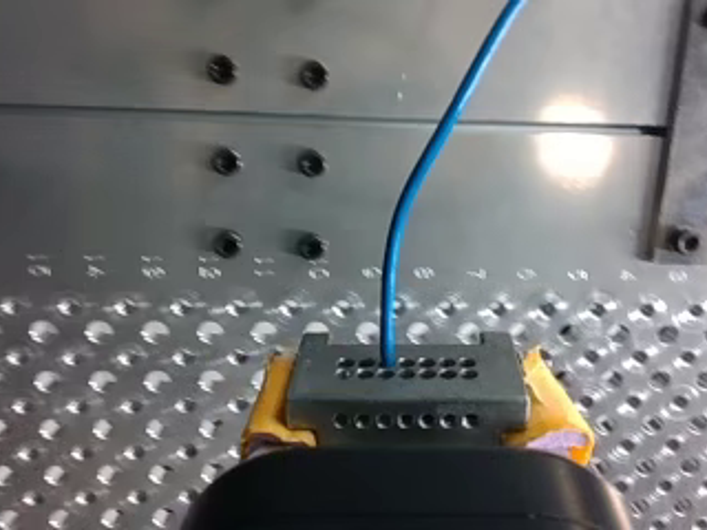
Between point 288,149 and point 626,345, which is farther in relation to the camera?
point 626,345

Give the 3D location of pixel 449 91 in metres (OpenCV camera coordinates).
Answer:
(0.034, -0.061, 0.235)

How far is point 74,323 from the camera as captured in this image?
0.25m

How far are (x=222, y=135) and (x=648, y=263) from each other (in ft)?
0.55

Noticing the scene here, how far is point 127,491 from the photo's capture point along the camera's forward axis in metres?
0.27

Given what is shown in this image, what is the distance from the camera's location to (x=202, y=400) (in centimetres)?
26.1

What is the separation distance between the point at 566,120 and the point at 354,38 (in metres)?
0.08

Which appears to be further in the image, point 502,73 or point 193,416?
point 193,416

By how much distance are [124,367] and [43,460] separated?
51 millimetres

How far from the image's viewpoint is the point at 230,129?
0.776ft

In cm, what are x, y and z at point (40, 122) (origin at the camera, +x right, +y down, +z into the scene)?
(-10.6, -4.8, 23.5)

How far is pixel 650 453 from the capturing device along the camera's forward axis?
27.3 centimetres

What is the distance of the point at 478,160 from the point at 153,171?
11.6cm

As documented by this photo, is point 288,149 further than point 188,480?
No

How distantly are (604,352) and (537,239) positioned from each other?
55mm

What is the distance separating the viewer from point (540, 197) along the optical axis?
24.5 cm

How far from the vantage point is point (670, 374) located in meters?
0.26

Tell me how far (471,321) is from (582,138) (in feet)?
0.26

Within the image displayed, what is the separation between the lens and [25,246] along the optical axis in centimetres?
24.5

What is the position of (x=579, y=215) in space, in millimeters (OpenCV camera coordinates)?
(85, -19, 247)

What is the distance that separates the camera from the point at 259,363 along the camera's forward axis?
10.17 inches
